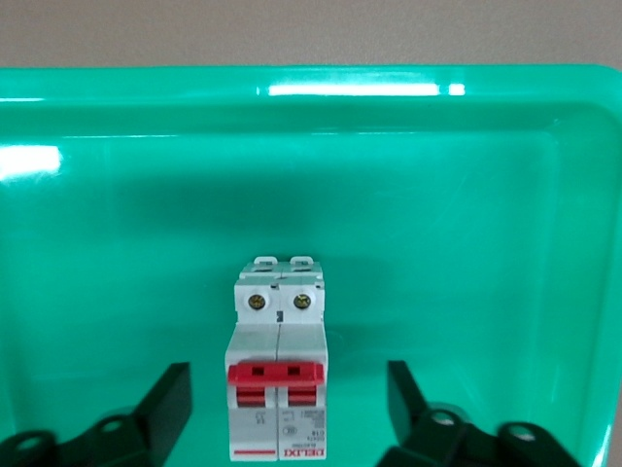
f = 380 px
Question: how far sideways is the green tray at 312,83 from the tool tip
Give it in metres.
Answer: Maybe 0.010 metres to the right.

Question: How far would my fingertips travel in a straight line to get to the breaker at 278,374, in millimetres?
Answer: About 36 millimetres.

